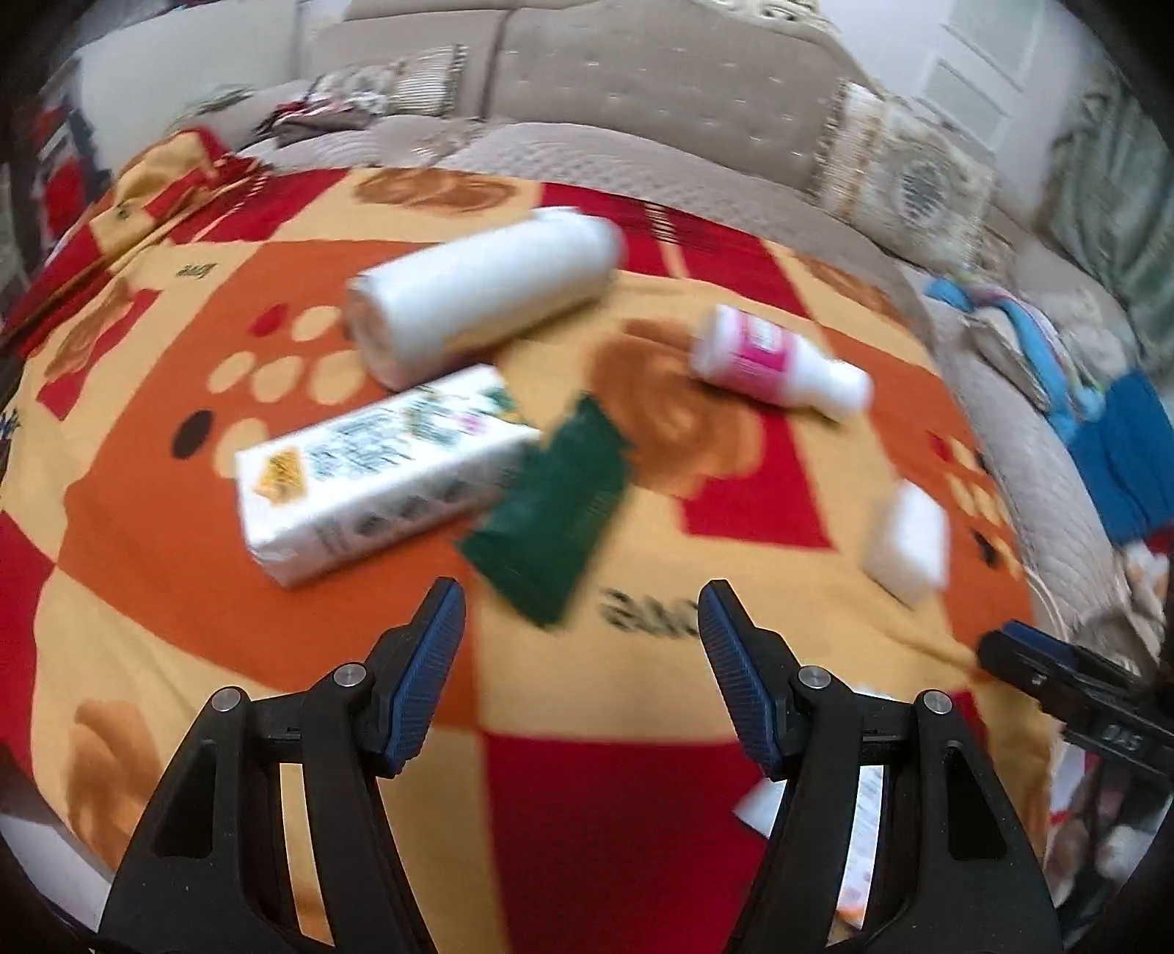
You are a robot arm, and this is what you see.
Query: quick check: the patterned blanket at <572, 789> or the bottle at <743, 352> closer to cam?
1) the patterned blanket 2) the bottle
Result: 1
Query: Find the true width of the green wrapper at <532, 548>.
1) 6.5 centimetres 2) 1.5 centimetres 3) 4.0 centimetres 4) 2.4 centimetres
Result: 3
